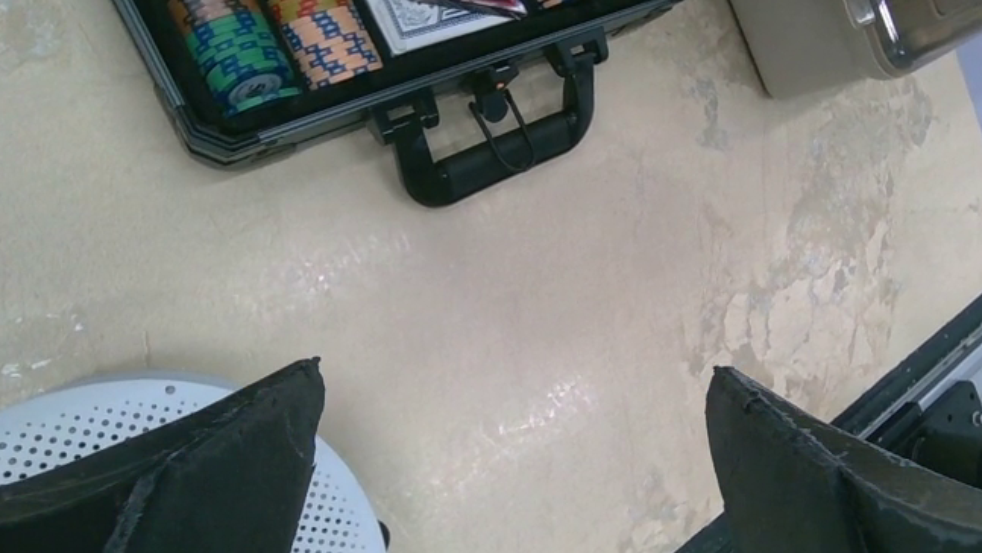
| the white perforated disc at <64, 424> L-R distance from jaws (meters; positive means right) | -0.17 |
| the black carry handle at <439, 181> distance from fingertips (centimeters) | 23 |
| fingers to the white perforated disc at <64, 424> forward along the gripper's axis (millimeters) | 36 |
